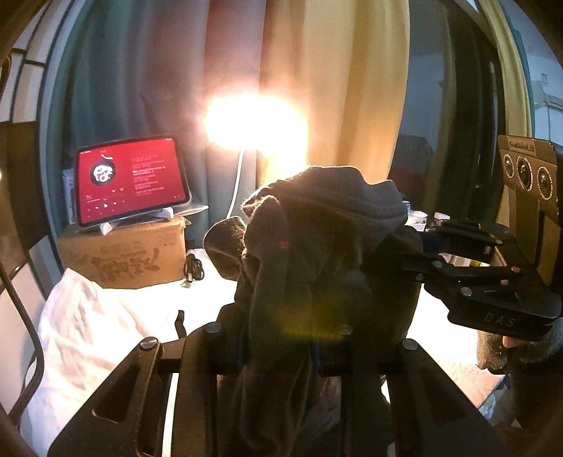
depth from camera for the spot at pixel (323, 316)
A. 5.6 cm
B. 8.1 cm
B.
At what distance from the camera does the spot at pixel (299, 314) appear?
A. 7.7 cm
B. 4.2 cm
A.
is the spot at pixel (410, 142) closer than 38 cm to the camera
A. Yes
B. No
B.
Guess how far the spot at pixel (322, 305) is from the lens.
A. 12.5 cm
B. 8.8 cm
B.
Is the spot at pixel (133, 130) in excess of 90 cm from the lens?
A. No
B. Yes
A.
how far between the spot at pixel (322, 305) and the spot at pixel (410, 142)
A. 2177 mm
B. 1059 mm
B.
